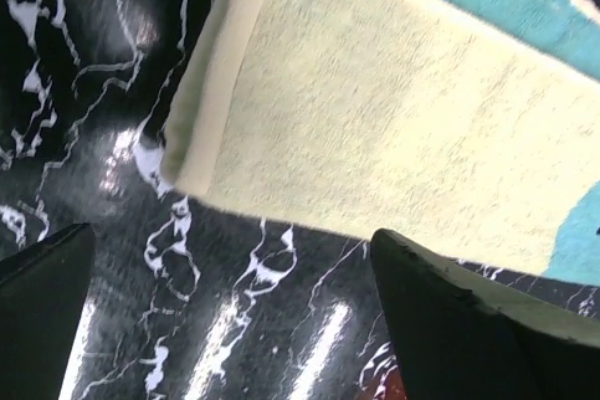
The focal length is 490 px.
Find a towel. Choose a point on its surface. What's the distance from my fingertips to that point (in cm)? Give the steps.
Where the fingertips would meet: at (232, 240), depth ≈ 14.9 cm
Towel: at (352, 104), depth ≈ 20.1 cm
Forward = object depth - fingertip depth = 20.1 - 14.9 = 5.2 cm
Right of the fingertips ≈ 4.9 cm
Down from the fingertips ≈ -4.9 cm
Total distance = √(forward² + right² + down²) = √(5.2² + 4.9² + (-4.9)²) = 8.7 cm
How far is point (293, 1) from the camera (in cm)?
17.0
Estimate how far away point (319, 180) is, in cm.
21.0
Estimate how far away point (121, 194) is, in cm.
18.3
